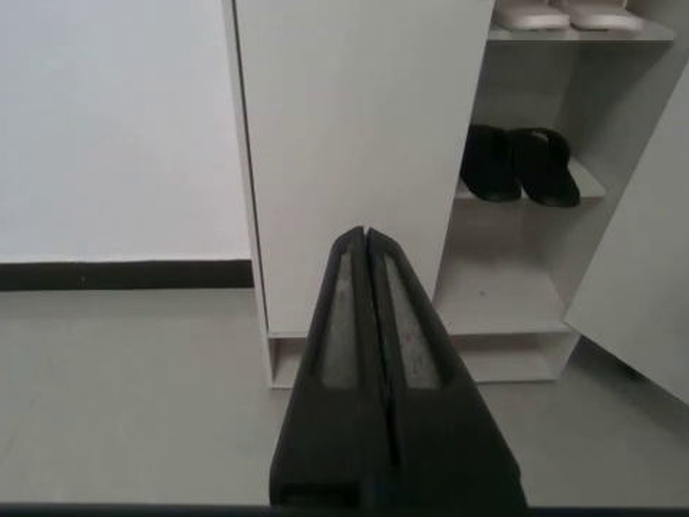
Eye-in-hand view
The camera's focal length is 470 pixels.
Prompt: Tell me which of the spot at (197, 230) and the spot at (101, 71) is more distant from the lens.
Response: the spot at (197, 230)

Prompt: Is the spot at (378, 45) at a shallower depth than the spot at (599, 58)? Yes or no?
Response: yes

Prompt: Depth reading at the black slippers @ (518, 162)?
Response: 68.5 centimetres

